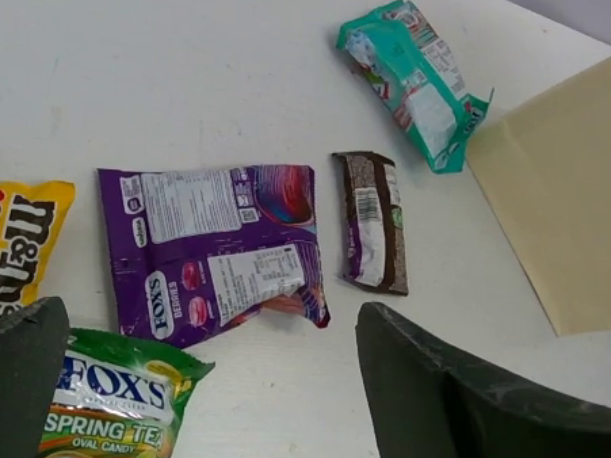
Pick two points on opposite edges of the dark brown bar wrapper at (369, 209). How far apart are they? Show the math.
True size ≈ 11.8 cm
Edge pixels: (365, 152), (377, 292)
Size in pixels = √((377 − 365)² + (292 − 152)²) = 141 px
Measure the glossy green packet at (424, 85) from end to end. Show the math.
True size ≈ 15.0 cm
Edge pixels: (368, 12), (466, 140)
Size in pixels = √((466 − 368)² + (140 − 12)²) = 161 px
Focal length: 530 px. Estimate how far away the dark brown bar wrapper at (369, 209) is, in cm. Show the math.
Distance from the camera = focal length × true size ÷ size in pixels = 530 × 11.8 ÷ 141 = 44.4 cm
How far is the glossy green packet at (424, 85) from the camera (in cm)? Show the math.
Distance from the camera = focal length × true size ÷ size in pixels = 530 × 15.0 ÷ 161 = 49.4 cm
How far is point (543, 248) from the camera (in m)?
0.476
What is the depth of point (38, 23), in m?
0.386
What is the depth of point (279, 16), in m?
0.473
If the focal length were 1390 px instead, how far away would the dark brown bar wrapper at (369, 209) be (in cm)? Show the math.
Distance from the camera = focal length × true size ÷ size in pixels = 1390 × 11.8 ÷ 141 = 116.3 cm
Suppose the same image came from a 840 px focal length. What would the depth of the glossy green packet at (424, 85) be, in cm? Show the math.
Distance from the camera = focal length × true size ÷ size in pixels = 840 × 15.0 ÷ 161 = 78.3 cm
